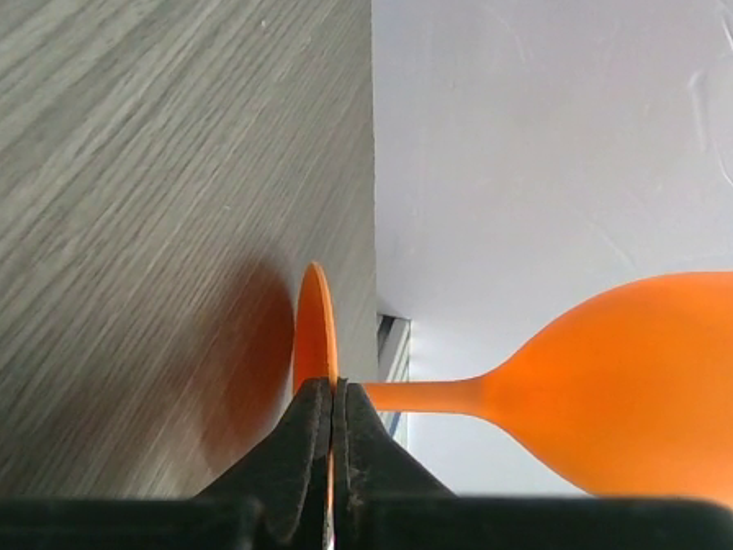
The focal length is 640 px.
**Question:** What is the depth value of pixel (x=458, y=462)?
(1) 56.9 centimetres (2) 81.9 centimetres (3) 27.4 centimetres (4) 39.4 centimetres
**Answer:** 1

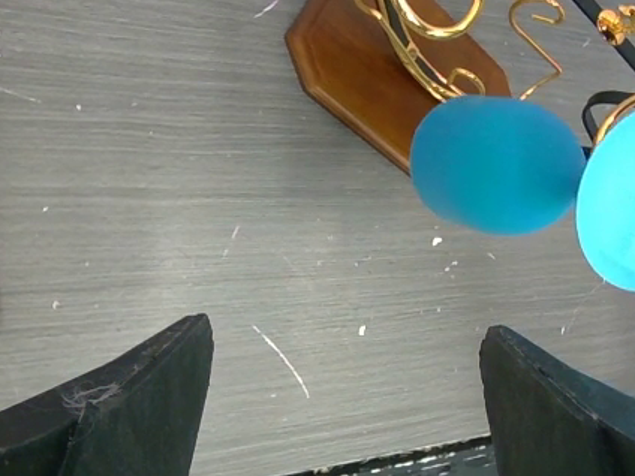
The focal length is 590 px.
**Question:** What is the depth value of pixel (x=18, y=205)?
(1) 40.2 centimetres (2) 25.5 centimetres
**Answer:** 1

